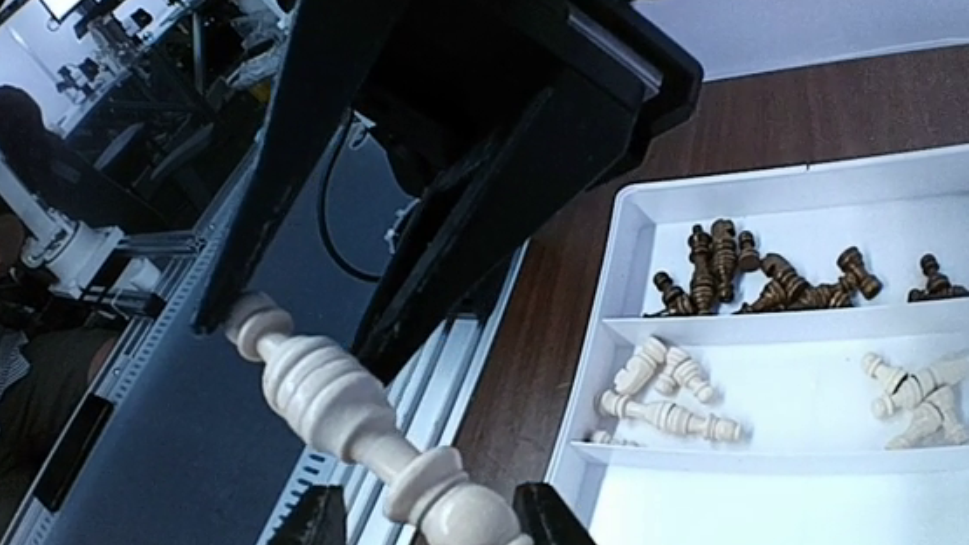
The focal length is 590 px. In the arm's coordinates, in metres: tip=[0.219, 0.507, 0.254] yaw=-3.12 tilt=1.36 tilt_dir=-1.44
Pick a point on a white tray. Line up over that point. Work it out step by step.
White tray: pixel (800, 519)
Where the gripper would land: (428, 513)
Error right in the image: about 0.088 m
Error up in the image: about 0.037 m
Image right, in the arm's axes = (cos(yaw), sin(yaw)) = (cos(-3.12), sin(-3.12)) = (-1.000, -0.022)
Image up, in the arm's axes = (-sin(yaw), cos(yaw)) = (0.022, -1.000)
Move = error right * image right + error up * image up = 0.088 * (-1.000, -0.022) + 0.037 * (0.022, -1.000) = (-0.087, -0.039) m
Target = tip + move = (0.219, 0.507) + (-0.087, -0.039) = (0.132, 0.468) m
Distance to move = sqrt((-0.087)^2 + (-0.039)^2) = 0.095 m
Lined up before the move (within 0.02 m)? 0.095 >= 0.02, so no
